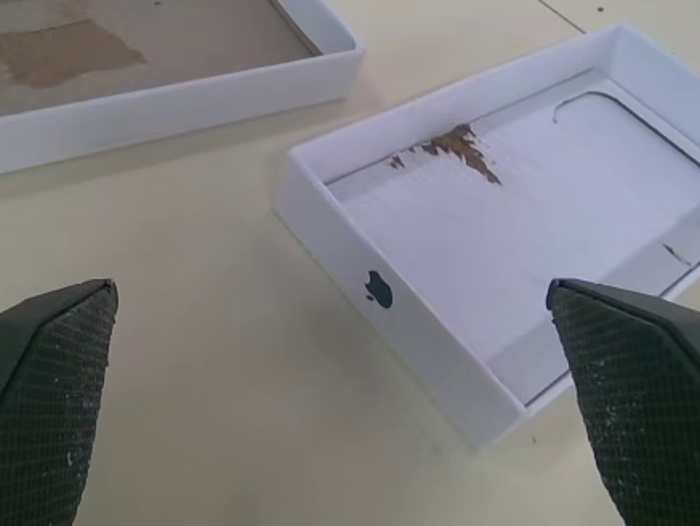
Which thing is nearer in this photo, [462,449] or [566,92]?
[462,449]

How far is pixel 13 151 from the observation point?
0.185m

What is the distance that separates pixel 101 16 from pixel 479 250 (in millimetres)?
181

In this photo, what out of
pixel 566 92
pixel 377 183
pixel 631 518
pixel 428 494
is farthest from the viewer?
pixel 566 92

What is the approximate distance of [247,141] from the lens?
0.230m

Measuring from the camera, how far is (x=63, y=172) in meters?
0.198

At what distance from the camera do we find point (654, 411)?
0.080 metres

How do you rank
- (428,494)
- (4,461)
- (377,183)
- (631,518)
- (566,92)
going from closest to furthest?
(4,461) → (631,518) → (428,494) → (377,183) → (566,92)

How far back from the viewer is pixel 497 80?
265 millimetres

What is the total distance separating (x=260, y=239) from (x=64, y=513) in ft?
0.452

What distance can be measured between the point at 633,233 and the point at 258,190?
150 mm

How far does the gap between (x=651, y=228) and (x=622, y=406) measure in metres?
0.202

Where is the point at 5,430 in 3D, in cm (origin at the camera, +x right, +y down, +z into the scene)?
(-3.5, 1.7, 6.0)

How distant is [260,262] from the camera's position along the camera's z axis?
0.201 meters

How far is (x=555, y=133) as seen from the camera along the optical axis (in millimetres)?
290

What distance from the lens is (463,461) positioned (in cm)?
17.9

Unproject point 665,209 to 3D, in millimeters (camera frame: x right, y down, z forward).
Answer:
(130, -22, 278)

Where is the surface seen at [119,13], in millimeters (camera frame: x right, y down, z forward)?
(-98, -106, 258)

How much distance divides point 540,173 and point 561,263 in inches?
1.87

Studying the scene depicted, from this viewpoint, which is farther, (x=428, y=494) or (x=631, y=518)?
(x=428, y=494)

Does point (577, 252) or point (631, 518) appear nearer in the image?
point (631, 518)

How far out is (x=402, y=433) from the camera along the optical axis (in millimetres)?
180

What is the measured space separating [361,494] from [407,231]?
9.6cm
